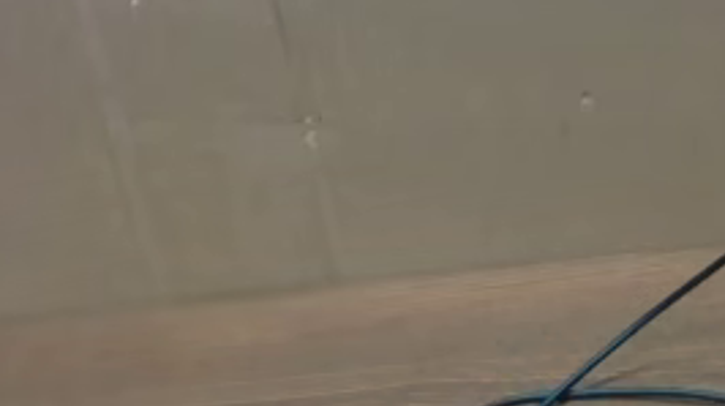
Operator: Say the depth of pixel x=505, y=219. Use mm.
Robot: About 626 millimetres from the camera.
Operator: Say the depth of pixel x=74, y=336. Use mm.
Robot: About 679 millimetres from the camera.
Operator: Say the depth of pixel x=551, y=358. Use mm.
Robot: About 502 millimetres from the camera.
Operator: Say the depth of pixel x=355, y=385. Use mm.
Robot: About 518 millimetres from the camera.
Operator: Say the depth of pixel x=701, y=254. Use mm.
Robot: About 591 millimetres from the camera.
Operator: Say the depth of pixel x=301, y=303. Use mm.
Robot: About 649 millimetres from the camera.
